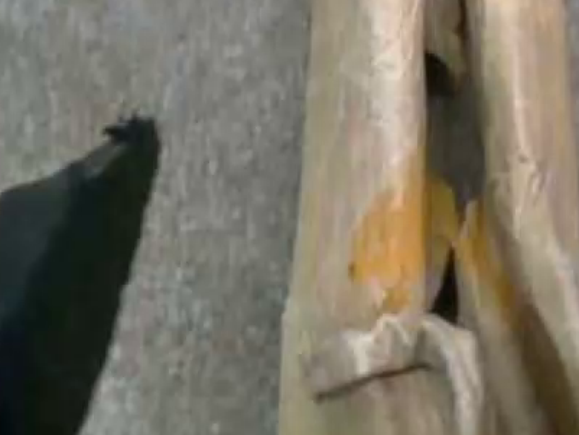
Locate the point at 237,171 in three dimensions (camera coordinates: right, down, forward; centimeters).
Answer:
(-1.2, -0.8, 16.5)

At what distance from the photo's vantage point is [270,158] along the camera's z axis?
0.17 metres

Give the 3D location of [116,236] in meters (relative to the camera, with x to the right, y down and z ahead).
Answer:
(-0.026, 0.002, 0.108)

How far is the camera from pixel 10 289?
82mm

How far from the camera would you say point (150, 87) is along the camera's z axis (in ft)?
0.56

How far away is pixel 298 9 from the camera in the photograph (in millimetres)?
175

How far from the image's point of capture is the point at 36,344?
8.3cm

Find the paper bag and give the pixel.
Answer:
[442,216]

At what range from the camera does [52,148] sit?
0.17 meters

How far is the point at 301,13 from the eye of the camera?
0.17 metres

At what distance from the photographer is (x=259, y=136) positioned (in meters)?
0.17
